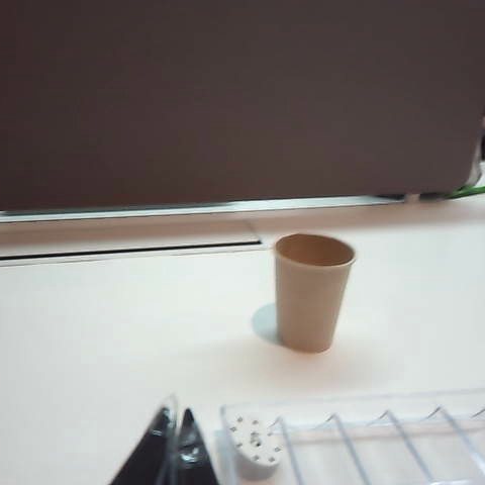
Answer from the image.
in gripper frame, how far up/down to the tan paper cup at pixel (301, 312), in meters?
0.165 m down
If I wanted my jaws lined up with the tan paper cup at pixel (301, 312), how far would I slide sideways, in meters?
0.078 m right
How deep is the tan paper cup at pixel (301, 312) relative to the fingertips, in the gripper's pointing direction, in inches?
10.0 in
